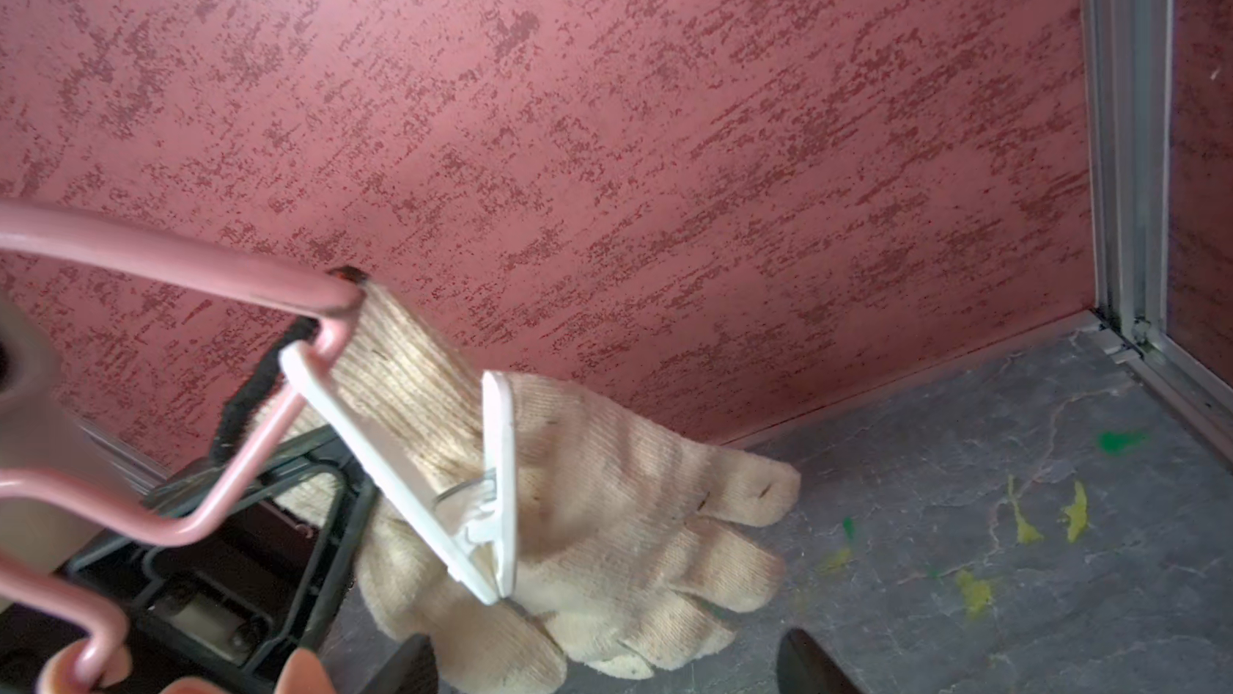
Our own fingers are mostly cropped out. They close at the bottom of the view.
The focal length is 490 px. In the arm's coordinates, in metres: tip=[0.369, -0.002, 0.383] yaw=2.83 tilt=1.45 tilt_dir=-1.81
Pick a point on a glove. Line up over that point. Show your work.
Glove: at (629, 495)
Spot straight below the gripper: below the picture
Offset right in the picture ≈ -0.008 m
Offset up in the picture ≈ 0.064 m
Picture right, in the arm's axes = (cos(yaw), sin(yaw)) = (cos(2.83), sin(2.83)) = (-0.952, 0.307)
Picture up, in the arm's axes = (-sin(yaw), cos(yaw)) = (-0.307, -0.952)
Move = offset right * picture right + offset up * picture up = -0.008 * (-0.952, 0.307) + 0.064 * (-0.307, -0.952) = (-0.012, -0.063) m
New position = tip + move = (0.369, -0.002) + (-0.012, -0.063) = (0.357, -0.065) m
Distance to move = sqrt((-0.012)^2 + (-0.063)^2) = 0.064 m
Lined up already (within 0.02 m)? 0.064 >= 0.02, so no
